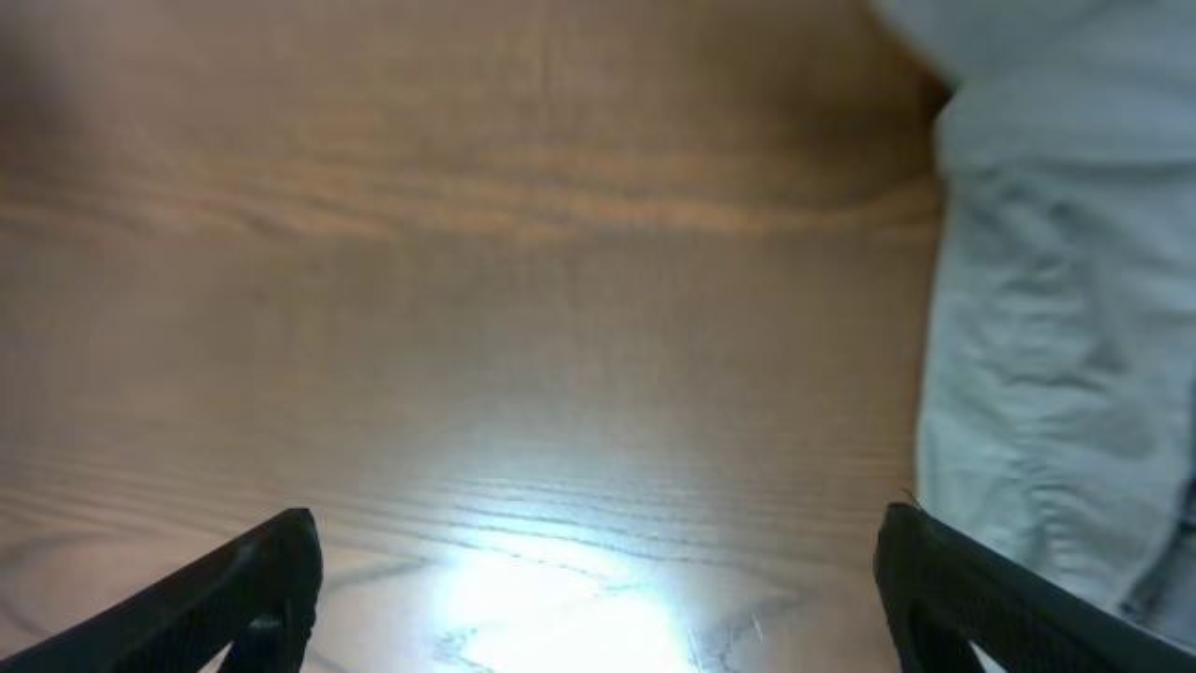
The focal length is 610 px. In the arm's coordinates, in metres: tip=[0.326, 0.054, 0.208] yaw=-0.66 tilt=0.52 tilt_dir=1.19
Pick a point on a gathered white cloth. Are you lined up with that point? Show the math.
Gathered white cloth: at (1056, 442)
Where the gripper would land: (661, 432)
Error right in the picture ≈ 0.180 m
Error up in the picture ≈ 0.000 m
Picture right, in the arm's axes = (cos(yaw), sin(yaw)) = (cos(-0.66), sin(-0.66)) = (0.790, -0.613)
Picture up, in the arm's axes = (-sin(yaw), cos(yaw)) = (0.613, 0.790)
Move = error right · picture right + error up · picture up = 0.180 · (0.790, -0.613) + 0.000 · (0.613, 0.790) = (0.142, -0.110) m
Goal = tip + move = (0.326, 0.054) + (0.142, -0.110) = (0.468, -0.056) m
Distance to move = √(0.142² + (-0.110)²) = 0.180 m
Lined up (within 0.02 m)? 0.180 ≥ 0.02, so no
